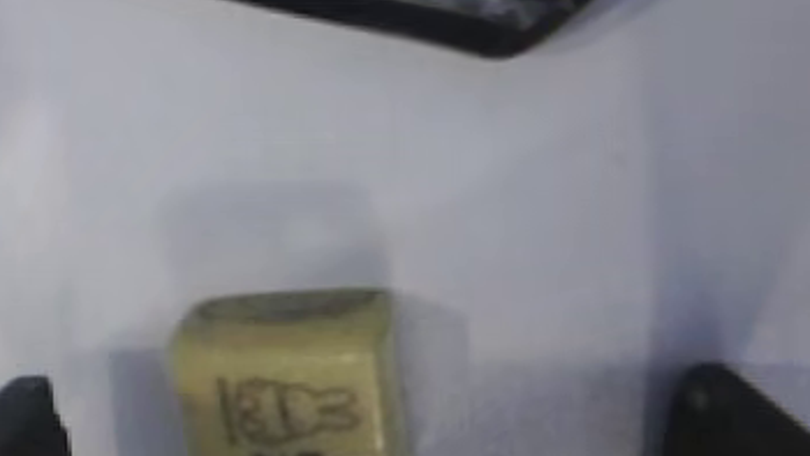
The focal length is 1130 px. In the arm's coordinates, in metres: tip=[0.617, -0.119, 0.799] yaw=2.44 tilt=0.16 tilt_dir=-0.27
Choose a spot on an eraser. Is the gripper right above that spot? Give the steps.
Eraser: at (302, 445)
Going straight down, the gripper lands at: (361, 403)
Error right in the picture ≈ -0.004 m
Error up in the picture ≈ 0.002 m
Picture right, in the arm's axes = (cos(yaw), sin(yaw)) = (cos(2.44), sin(2.44)) = (-0.764, 0.645)
Picture up, in the arm's axes = (-sin(yaw), cos(yaw)) = (-0.645, -0.764)
Move = error right × picture right + error up × picture up = -0.004 × (-0.764, 0.645) + 0.002 × (-0.645, -0.764) = (0.002, -0.004) m
Goal = tip + move = (0.617, -0.119) + (0.002, -0.004) = (0.619, -0.123) m
Length of the move = √(0.002² + (-0.004)²) = 0.004 m
Lined up (within 0.02 m)? 0.004 < 0.02, so yes
